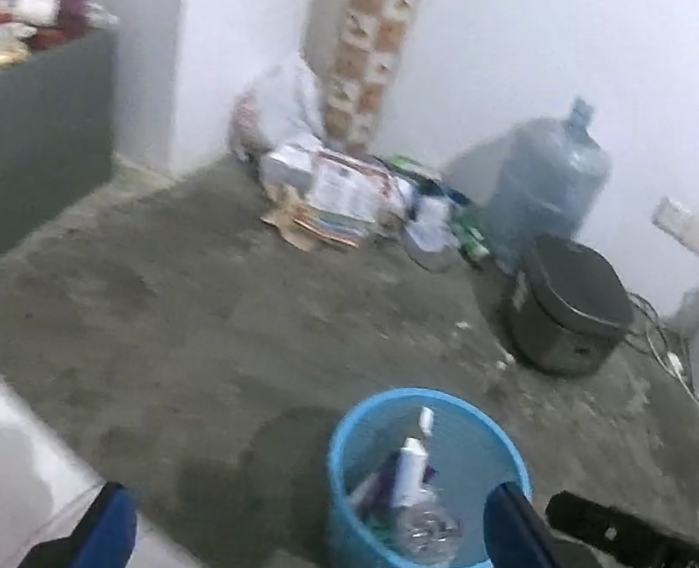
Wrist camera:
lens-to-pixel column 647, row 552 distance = 6.3 in
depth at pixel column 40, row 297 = 35.4 in
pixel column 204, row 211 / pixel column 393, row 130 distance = 26.0 in
